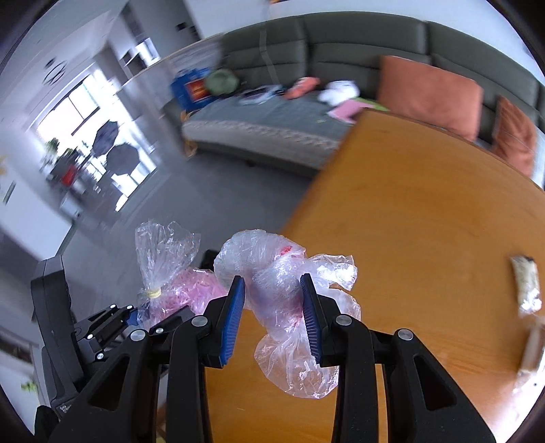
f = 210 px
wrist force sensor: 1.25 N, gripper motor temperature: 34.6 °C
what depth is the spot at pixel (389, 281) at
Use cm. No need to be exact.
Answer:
About 21 centimetres.
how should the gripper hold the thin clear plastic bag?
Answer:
pinch it gently but firmly so the thin plastic doesn't slip or tear.
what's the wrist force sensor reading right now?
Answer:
the wrist force sensor reads 1.25 N.
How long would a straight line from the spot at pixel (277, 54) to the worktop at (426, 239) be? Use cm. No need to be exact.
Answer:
About 145 centimetres.
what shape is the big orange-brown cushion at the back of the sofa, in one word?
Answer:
rectangular
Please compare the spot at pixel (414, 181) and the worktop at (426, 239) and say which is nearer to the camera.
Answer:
The worktop at (426, 239).
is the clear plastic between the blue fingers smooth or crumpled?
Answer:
crumpled
